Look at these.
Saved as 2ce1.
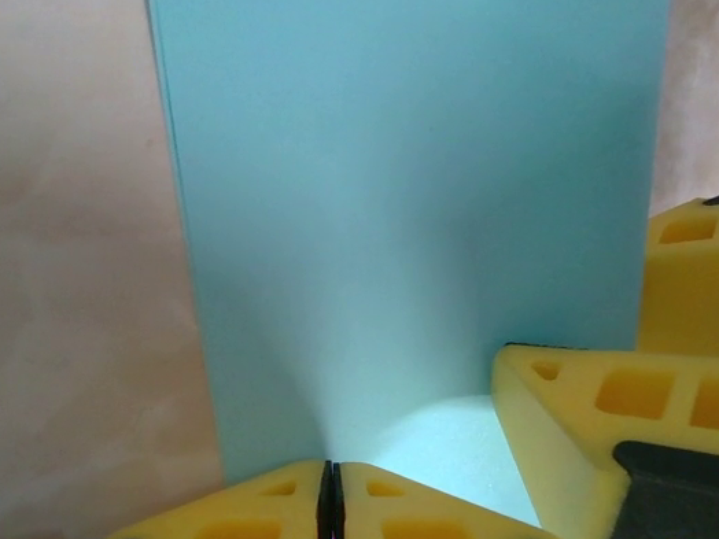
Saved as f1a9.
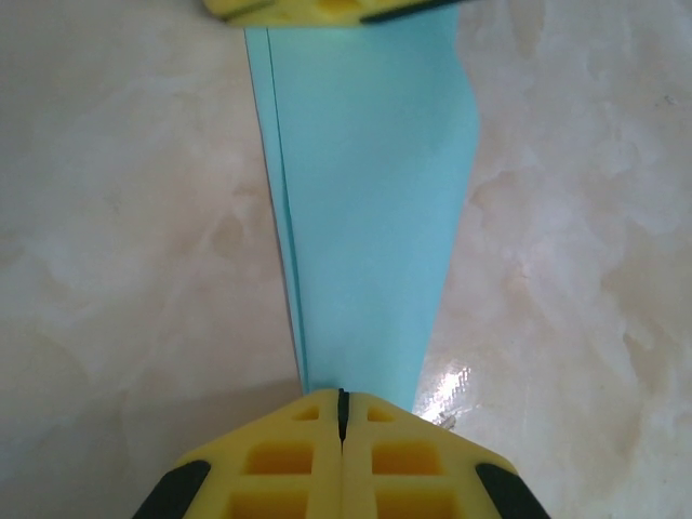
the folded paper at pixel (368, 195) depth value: 10.4 cm.
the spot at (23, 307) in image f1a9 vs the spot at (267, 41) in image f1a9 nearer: The spot at (23, 307) in image f1a9.
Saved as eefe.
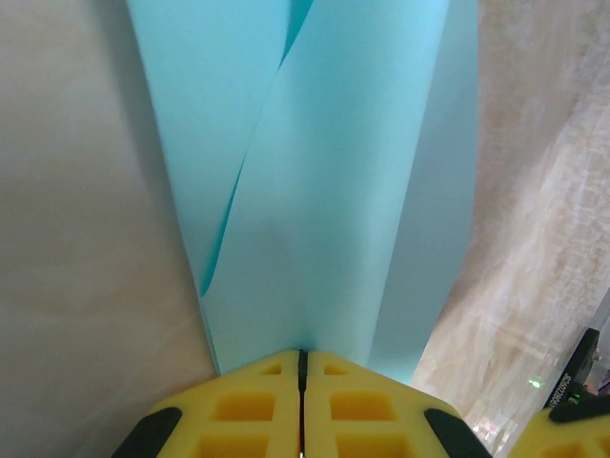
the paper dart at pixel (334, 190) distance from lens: 8.4 cm.
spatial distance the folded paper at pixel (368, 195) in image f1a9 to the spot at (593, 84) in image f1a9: 9.1 cm.
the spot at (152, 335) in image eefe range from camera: 6.6 cm.
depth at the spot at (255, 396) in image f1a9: 8.9 cm.
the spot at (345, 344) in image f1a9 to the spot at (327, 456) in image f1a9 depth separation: 3.0 cm.
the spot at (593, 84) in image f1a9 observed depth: 13.6 cm.
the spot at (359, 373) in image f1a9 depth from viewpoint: 9.5 cm.
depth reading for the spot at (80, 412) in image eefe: 6.1 cm.
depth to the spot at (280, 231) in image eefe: 7.8 cm.
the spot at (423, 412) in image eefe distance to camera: 6.2 cm.
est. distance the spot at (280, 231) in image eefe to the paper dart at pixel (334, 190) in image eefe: 1.6 cm.
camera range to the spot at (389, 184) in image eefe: 9.5 cm.
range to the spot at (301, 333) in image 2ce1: 8.4 cm.
